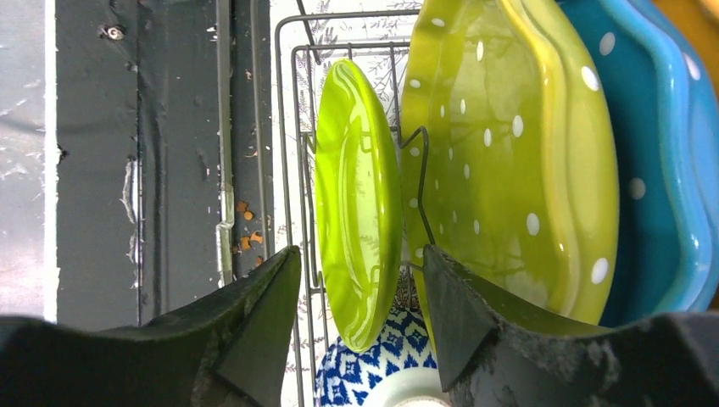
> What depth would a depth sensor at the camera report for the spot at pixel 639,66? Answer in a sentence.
The spot at pixel 639,66 lies at roughly 0.095 metres from the camera.
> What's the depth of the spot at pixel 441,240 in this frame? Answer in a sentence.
The spot at pixel 441,240 is at a depth of 0.214 metres.
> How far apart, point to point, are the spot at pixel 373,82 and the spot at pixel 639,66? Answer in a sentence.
The spot at pixel 373,82 and the spot at pixel 639,66 sit about 0.208 metres from each other.
